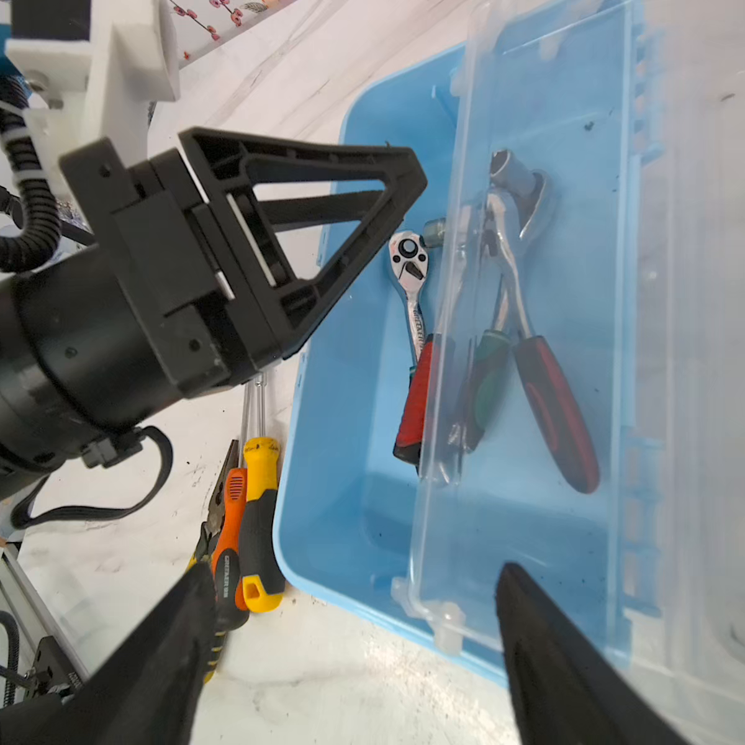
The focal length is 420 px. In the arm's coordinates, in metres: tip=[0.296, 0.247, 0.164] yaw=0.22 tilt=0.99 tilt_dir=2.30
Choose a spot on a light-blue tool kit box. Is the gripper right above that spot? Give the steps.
Light-blue tool kit box: pixel (742, 265)
Where the gripper would land: (457, 564)
Gap right in the picture ≈ 0.109 m
Gap up in the picture ≈ 0.112 m
Picture right, in the arm's axes = (cos(yaw), sin(yaw)) = (cos(0.22), sin(0.22)) = (0.976, 0.218)
Picture up, in the arm's axes = (-sin(yaw), cos(yaw)) = (-0.218, 0.976)
Move = gap right * picture right + gap up * picture up = 0.109 * (0.976, 0.218) + 0.112 * (-0.218, 0.976) = (0.082, 0.133) m
Goal = tip + move = (0.296, 0.247) + (0.082, 0.133) = (0.378, 0.380) m
Distance to move = sqrt(0.082^2 + 0.133^2) = 0.156 m
Lined up (within 0.02 m)? 0.156 >= 0.02, so no
